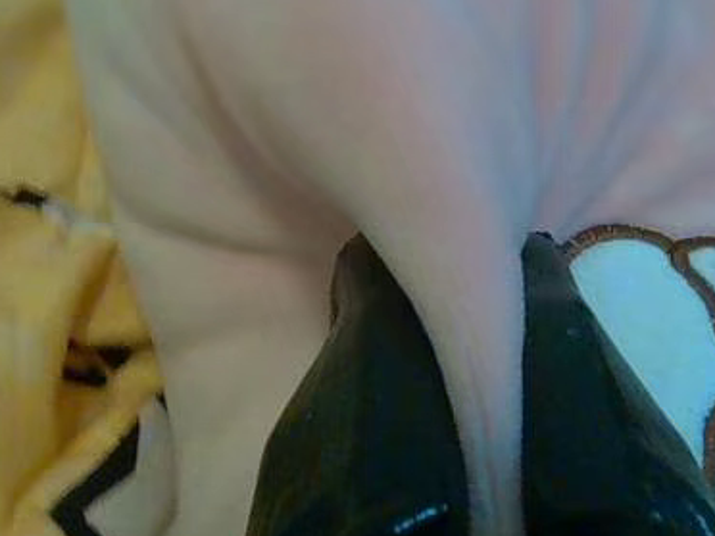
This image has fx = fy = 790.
In the depth comparison of the surface at (566, 323) and the surface at (650, 346), the closer one is the surface at (566, 323).
The estimated depth of the surface at (197, 373) from the camera is 0.12 m.
The surface at (296, 339) has a depth from the camera of 0.11 m.
